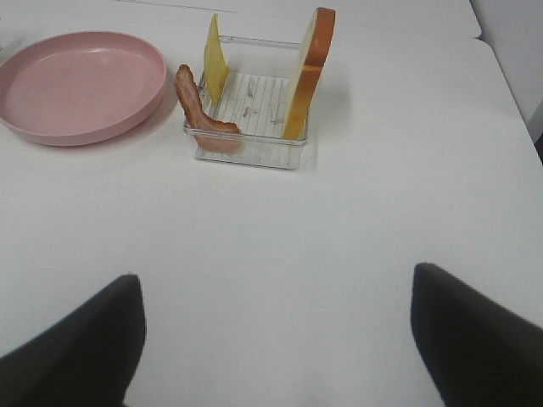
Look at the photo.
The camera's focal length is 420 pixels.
Centering the tool tip on the bread slice @ [317, 38] calls for a sideways translation of 2.1 inches right.
Your fingertips get to the bacon strip if you move the hand 3.2 inches left, 0.5 inches up and 13.6 inches forward.
Looking down the gripper's axis, the fingertips are behind the bread slice @ [317, 38] by 13.4 inches.
